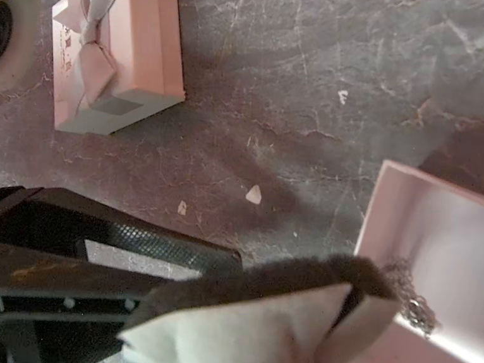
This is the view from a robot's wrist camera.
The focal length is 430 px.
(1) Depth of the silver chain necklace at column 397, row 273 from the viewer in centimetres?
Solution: ~15.9cm
